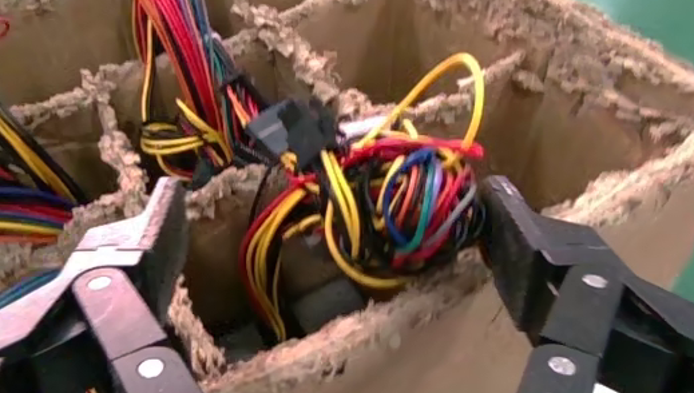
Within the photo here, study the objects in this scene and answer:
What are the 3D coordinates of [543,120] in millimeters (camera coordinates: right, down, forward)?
(89, -35, 274)

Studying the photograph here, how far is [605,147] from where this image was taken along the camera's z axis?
0.822ft

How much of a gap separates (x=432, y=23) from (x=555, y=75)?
3.30 inches

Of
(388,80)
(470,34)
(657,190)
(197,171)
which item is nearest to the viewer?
(657,190)

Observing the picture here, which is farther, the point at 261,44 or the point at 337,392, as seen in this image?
the point at 261,44

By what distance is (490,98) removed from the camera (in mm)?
269

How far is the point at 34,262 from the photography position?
19.9 cm

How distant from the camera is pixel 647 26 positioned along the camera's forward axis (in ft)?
6.373

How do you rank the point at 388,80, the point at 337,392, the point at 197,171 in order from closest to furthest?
the point at 337,392, the point at 197,171, the point at 388,80

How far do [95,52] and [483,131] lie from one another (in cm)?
21.5

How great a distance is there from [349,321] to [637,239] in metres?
0.104

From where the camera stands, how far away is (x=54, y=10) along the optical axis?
291mm

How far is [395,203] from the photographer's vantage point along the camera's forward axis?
158 mm

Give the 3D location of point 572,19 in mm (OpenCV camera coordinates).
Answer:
(94, -74, 250)

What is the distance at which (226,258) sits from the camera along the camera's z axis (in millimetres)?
235

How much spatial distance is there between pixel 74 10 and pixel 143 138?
104mm

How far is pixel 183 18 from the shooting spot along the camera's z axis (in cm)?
24.0

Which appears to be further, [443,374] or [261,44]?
[261,44]

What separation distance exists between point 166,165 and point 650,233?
0.595 ft

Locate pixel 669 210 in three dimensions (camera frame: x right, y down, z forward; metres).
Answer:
(0.102, 0.004, 0.194)

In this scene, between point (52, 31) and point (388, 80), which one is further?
point (388, 80)

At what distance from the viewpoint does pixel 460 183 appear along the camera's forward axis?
16.0 centimetres
